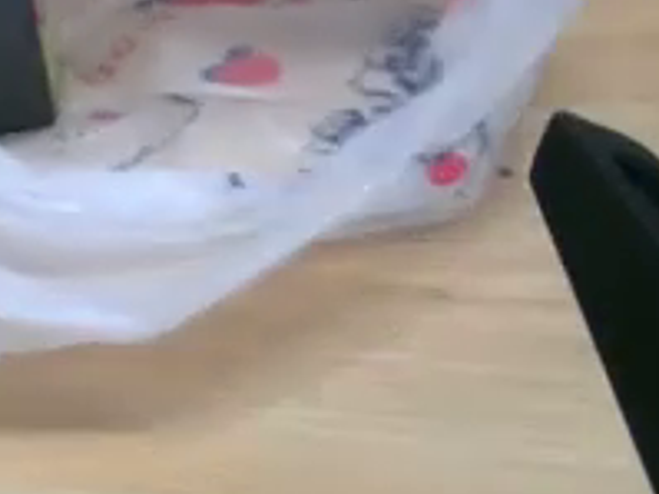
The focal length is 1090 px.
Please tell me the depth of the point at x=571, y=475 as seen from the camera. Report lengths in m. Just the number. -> 0.263
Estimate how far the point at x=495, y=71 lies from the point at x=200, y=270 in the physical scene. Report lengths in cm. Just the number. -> 10.7
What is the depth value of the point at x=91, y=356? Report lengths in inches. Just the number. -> 11.6
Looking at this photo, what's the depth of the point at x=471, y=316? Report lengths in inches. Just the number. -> 12.0
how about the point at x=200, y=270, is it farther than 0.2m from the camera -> Yes.
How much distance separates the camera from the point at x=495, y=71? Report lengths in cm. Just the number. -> 32.6
